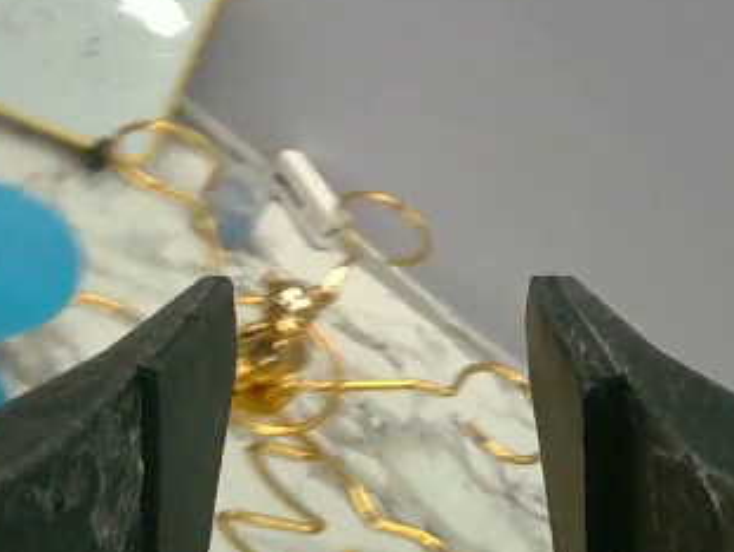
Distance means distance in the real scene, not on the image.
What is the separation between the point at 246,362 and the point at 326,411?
402 mm

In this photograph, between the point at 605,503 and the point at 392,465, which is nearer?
the point at 605,503

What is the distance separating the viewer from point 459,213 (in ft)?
2.867

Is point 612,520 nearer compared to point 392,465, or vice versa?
point 612,520

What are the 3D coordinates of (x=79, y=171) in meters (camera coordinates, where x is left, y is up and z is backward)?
(0.250, 0.093, -0.820)

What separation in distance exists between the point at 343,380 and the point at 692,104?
1.195 ft

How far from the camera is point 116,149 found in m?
0.814

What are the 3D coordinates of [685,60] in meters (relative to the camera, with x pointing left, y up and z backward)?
(-0.252, 0.170, -0.707)

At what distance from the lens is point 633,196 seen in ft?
2.569

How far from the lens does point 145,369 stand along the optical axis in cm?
10.4

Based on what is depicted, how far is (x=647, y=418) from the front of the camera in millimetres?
88

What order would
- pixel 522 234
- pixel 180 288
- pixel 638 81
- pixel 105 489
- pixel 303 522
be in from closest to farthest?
pixel 105 489 → pixel 303 522 → pixel 638 81 → pixel 180 288 → pixel 522 234

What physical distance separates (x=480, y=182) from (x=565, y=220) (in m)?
0.085

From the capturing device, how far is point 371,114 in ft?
2.847

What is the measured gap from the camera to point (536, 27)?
752 millimetres

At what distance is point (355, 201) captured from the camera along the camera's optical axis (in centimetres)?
92.4

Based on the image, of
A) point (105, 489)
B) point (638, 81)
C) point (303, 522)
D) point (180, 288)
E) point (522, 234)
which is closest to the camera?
point (105, 489)

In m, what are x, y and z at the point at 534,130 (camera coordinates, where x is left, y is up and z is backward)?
(-0.147, 0.127, -0.798)

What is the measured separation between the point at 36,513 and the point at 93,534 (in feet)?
0.042

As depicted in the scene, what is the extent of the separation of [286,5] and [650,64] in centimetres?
34.1

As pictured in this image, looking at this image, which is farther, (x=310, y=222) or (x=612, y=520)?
(x=310, y=222)

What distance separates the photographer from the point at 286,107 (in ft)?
2.984

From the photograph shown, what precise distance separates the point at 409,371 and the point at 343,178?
0.208 metres
